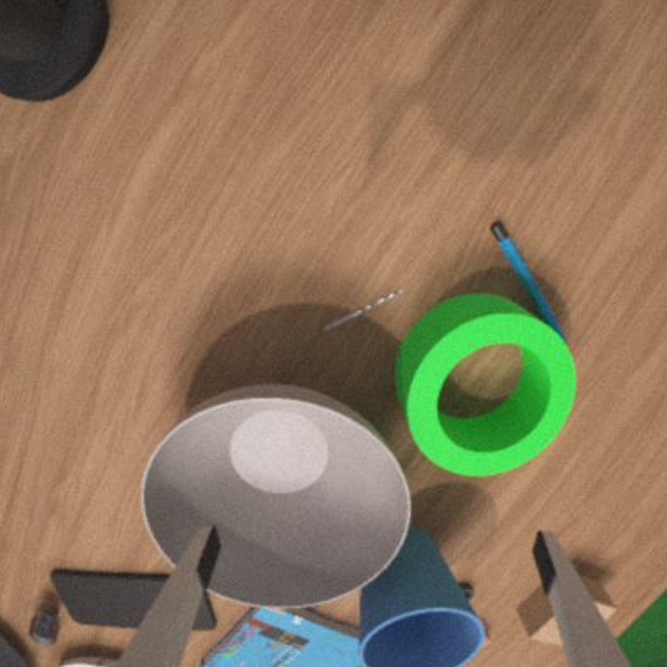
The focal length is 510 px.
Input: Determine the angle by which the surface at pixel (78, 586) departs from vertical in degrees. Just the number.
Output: 90
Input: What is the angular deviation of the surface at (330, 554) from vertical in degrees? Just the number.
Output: 27
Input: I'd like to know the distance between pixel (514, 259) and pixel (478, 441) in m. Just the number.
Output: 0.123
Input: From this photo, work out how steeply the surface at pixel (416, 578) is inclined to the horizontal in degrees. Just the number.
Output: 82
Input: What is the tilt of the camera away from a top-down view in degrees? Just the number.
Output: 19
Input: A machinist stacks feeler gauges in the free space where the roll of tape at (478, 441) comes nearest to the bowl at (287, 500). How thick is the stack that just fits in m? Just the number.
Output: 0.018
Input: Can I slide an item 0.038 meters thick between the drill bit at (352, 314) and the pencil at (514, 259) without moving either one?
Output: Yep.
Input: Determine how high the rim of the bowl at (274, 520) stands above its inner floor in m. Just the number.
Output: 0.074
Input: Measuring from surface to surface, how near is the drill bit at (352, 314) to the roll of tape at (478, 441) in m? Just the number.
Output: 0.022
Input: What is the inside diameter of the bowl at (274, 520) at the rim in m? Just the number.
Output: 0.157
